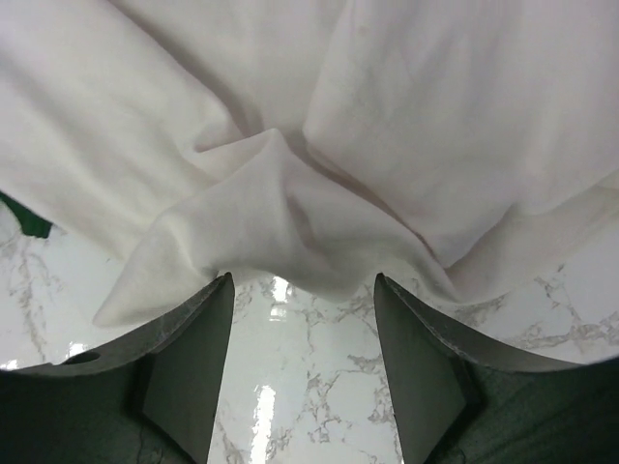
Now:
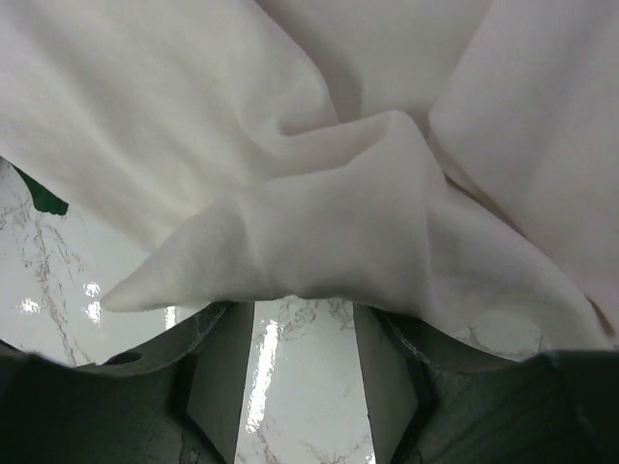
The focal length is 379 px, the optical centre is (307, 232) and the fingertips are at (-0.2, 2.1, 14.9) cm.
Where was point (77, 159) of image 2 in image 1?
[58, 188]
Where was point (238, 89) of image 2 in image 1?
[174, 123]
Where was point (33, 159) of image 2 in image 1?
[22, 191]
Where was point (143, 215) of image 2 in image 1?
[110, 229]
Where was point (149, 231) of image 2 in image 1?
[116, 243]
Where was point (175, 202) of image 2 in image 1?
[136, 216]
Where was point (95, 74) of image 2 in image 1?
[73, 125]
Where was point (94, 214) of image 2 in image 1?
[76, 231]
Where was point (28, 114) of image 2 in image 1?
[20, 155]
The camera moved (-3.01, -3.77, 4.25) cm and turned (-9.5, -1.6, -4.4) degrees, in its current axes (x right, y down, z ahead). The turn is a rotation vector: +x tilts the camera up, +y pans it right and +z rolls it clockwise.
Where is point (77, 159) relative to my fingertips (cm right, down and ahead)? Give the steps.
Same point in image 1: (58, 188)
Lens distortion: small
Corrected for the turn = (58, 188) rotated by (9.5, 1.6, 4.4) degrees = (70, 105)
Parallax in y = 105 − 159 = -54 px
Pixels from centre = 105 − 232 = -127 px
Depth = (focal length × move down − pixels from centre × move ahead) ÷ parallax = (379 × (-3.77) − (-127) × 4.25) ÷ (-54) = (-1428.83 − (-539.75)) ÷ (-54) = -889.08 ÷ (-54) = 16.5 cm
Right of the camera = (x − centre x) × depth ÷ focal length = (77 − 307) × 16.5 ÷ 379 = -10.0 cm
Down from the camera = (y − centre y) × depth ÷ focal length = (159 − 232) × 16.5 ÷ 379 = -3.2 cm
Offset = (right, down, depth) − fingertips = (-10.0, -3.2, 16.5) − (-0.2, 2.1, 14.9) = (-9.8, -5.3, 1.6) cm
Would the fingertips close on that exact spot? no
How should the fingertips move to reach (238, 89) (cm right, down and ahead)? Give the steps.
Same point in image 1: (174, 123)
Lens distortion: small
Corrected for the turn = (174, 123) rotated by (9.5, 1.6, 4.4) degrees = (189, 42)
Parallax in x = 189 − 238 = -49 px
Pixels from centre = 189 − 307 = -118 px
Depth = (focal length × move right − pixels from centre × move ahead) ÷ parallax = (379 × (-3.01) − (-118) × 4.25) ÷ (-49) = (-1140.79 − (-501.5)) ÷ (-49) = -639.29 ÷ (-49) = 13.0 cm
Right of the camera = (x − centre x) × depth ÷ focal length = (238 − 307) × 13.0 ÷ 379 = -2.4 cm
Down from the camera = (y − centre y) × depth ÷ focal length = (89 − 232) × 13.0 ÷ 379 = -4.9 cm
Offset = (right, down, depth) − fingertips = (-2.4, -4.9, 13.0) − (-0.2, 2.1, 14.9) = (-2.2, -7.0, -1.9) cm
Would the fingertips close on that exact spot? no
